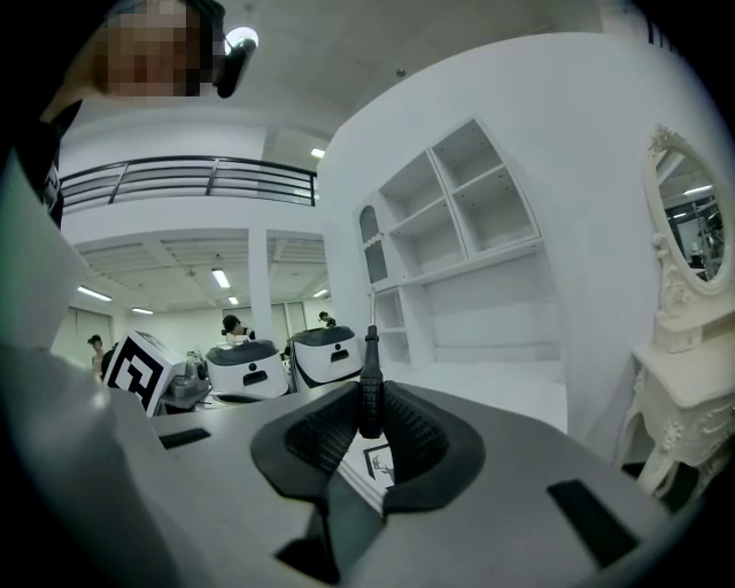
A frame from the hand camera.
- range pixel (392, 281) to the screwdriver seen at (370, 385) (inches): 39.1
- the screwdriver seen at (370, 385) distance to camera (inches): 4.1
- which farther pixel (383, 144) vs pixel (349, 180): pixel (349, 180)
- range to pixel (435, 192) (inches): 41.3
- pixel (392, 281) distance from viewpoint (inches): 42.4
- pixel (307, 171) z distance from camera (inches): 112.0
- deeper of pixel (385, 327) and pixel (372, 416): pixel (385, 327)
